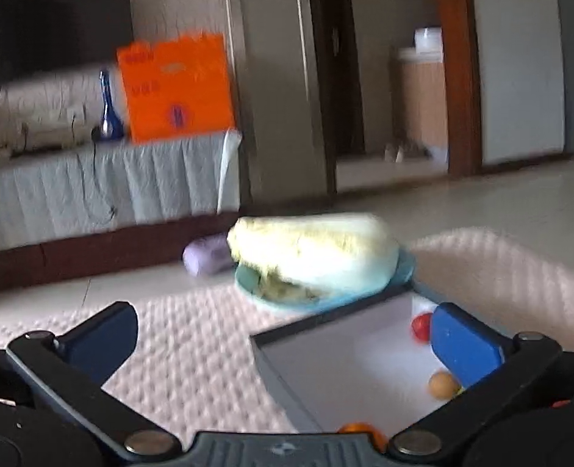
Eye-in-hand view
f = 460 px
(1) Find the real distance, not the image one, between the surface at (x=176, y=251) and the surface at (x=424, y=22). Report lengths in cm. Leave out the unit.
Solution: 295.6
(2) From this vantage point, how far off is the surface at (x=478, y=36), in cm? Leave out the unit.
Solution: 235.7
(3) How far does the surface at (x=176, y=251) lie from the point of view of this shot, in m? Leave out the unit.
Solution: 1.820
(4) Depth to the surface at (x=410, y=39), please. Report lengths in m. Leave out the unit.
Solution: 3.475
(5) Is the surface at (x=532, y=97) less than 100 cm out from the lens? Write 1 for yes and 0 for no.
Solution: 0
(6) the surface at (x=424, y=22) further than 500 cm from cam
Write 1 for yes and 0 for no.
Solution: 0
